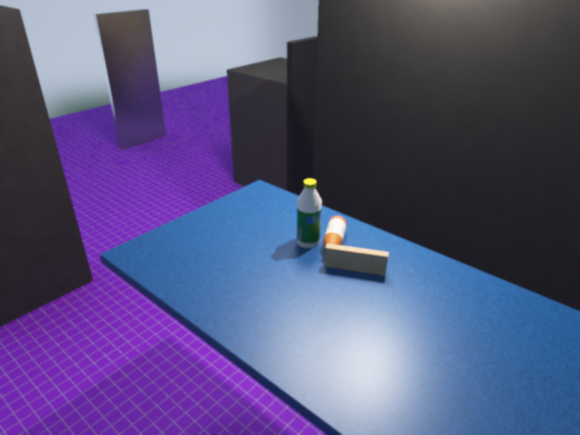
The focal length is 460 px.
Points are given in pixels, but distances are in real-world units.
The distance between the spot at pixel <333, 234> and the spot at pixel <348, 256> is 0.092m.
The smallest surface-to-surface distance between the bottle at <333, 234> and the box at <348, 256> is 0.012m.
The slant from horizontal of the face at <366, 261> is 90°.
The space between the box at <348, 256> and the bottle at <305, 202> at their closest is 0.072m.
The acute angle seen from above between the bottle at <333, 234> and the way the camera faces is 13°.
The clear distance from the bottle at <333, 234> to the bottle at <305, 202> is 0.013m.
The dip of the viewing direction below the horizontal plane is 31°.
